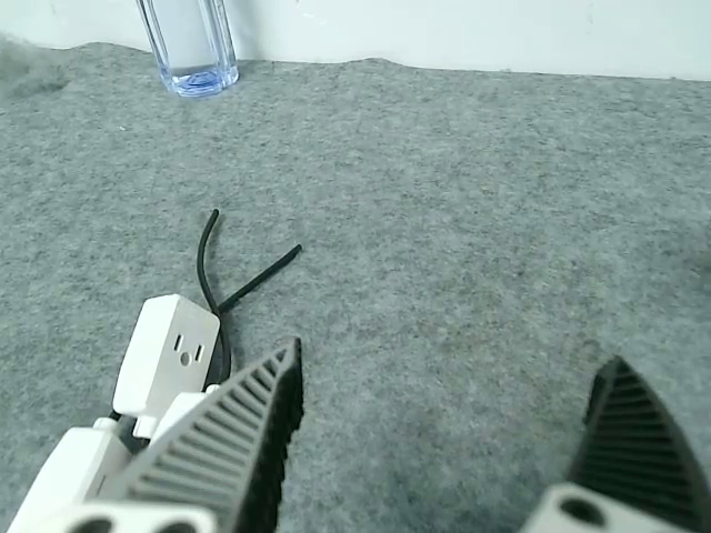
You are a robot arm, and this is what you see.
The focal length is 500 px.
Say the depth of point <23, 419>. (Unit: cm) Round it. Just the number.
22
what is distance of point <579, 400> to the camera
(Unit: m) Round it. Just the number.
0.22
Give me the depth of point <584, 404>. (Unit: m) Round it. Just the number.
0.22
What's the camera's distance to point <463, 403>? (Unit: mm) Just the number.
217
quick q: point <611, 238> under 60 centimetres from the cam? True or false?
true
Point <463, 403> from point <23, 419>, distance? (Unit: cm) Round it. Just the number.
19
